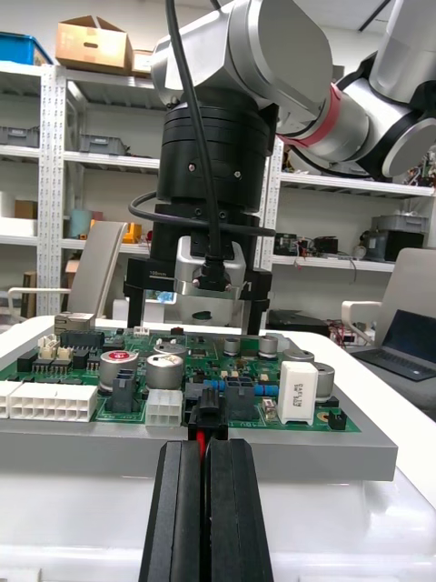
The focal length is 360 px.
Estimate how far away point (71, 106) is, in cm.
235.3
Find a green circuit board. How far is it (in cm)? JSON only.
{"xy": [203, 356], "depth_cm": 23.7}
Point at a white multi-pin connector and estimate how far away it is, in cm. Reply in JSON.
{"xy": [27, 401], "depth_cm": 14.6}
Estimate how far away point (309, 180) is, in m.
2.50
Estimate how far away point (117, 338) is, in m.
0.25
